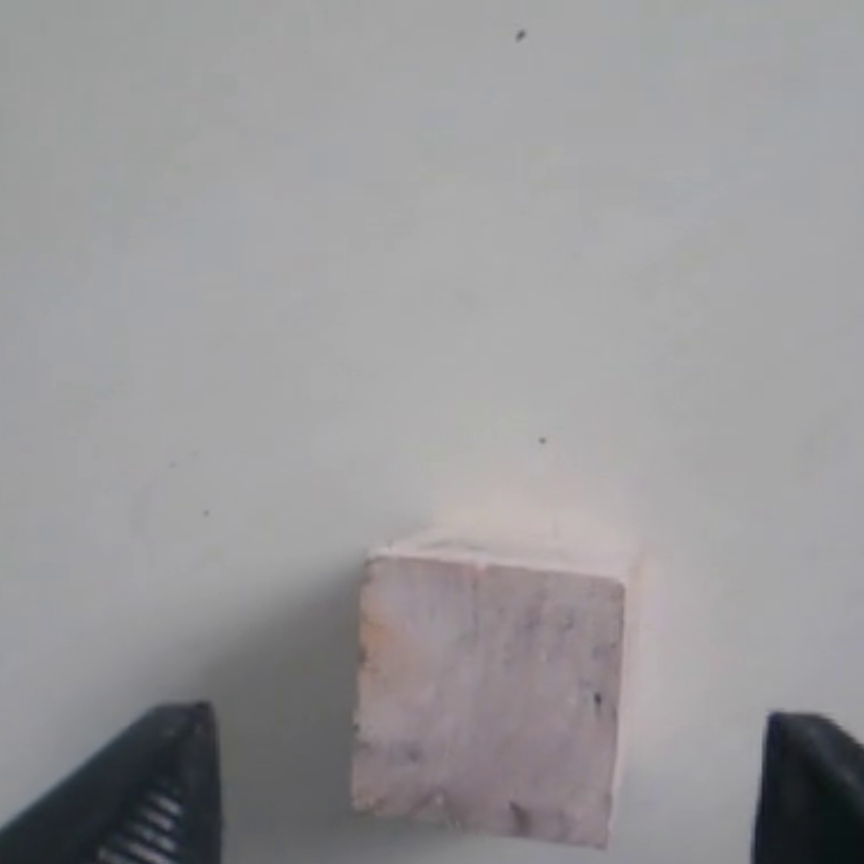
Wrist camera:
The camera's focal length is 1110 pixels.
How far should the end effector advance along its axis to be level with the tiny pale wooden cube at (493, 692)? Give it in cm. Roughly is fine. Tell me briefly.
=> Roughly 3 centimeters ahead of the tips.
